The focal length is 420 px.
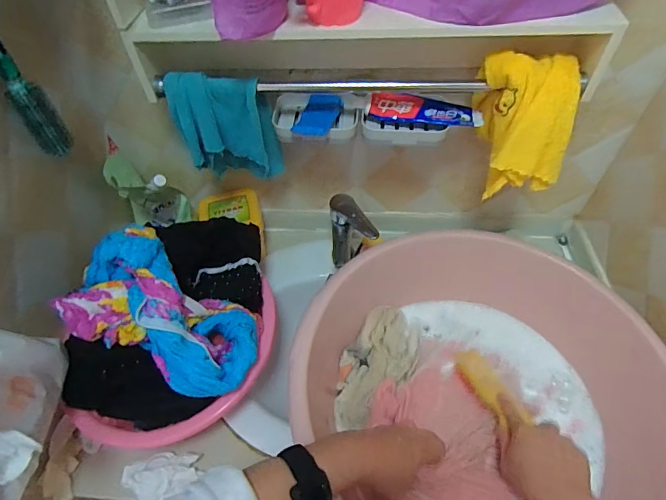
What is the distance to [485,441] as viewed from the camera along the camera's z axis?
1.711ft

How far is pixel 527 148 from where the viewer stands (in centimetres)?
55.4

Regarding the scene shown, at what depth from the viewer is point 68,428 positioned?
2.040 feet

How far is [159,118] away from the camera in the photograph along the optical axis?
751 millimetres

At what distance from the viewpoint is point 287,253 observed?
2.694ft

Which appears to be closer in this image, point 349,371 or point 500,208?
point 349,371

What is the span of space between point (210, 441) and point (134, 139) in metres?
0.53

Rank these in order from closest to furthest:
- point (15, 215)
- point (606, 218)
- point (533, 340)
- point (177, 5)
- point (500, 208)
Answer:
point (177, 5), point (15, 215), point (533, 340), point (606, 218), point (500, 208)

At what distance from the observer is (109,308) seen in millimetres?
512

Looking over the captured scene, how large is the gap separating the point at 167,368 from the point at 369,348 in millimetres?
295

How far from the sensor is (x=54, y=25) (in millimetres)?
564

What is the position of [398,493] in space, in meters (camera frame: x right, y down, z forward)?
(0.066, 0.246, 0.419)

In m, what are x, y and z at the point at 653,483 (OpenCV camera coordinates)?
(0.364, 0.265, 0.482)

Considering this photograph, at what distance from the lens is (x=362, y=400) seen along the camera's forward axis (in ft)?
1.99

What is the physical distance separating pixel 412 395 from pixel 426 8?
49.4cm

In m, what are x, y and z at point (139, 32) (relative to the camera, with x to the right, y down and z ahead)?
(-0.251, -0.282, 0.533)

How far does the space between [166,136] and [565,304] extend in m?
0.73

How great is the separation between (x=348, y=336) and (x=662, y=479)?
41.9cm

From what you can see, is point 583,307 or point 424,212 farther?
point 424,212

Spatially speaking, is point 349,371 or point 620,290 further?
point 620,290

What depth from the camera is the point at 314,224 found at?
902 millimetres

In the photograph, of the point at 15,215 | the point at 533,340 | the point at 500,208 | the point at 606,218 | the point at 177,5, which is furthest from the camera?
the point at 500,208

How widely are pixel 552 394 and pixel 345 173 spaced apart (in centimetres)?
50.2
